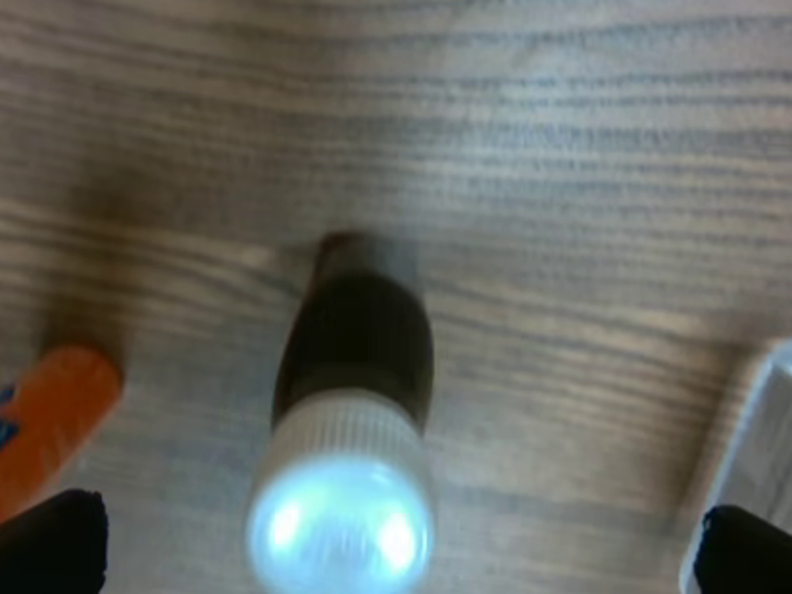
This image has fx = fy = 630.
How far is the dark white-capped bottle displaced sideways from the gripper fingers?
To be in line with the dark white-capped bottle, the fingertips should slide 0.7cm left.

